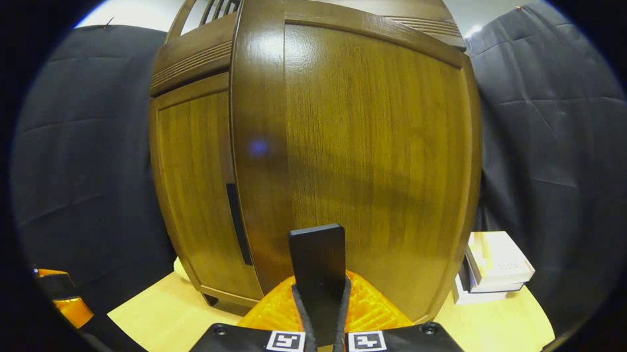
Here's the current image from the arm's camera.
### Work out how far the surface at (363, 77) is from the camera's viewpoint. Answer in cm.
15.9cm

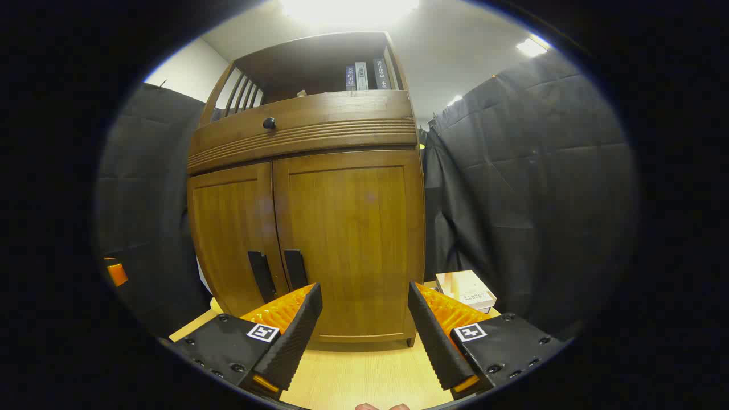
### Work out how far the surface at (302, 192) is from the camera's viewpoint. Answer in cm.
31.7cm

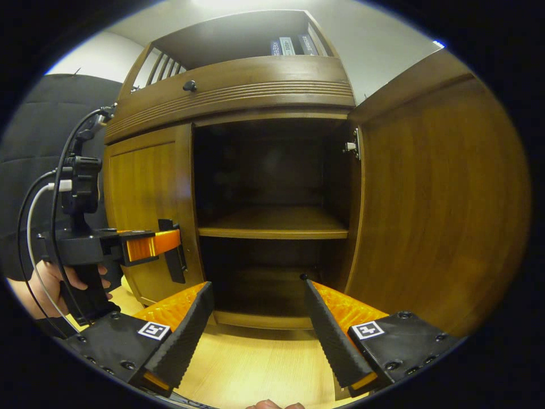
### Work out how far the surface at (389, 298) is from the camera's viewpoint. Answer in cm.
14.7cm

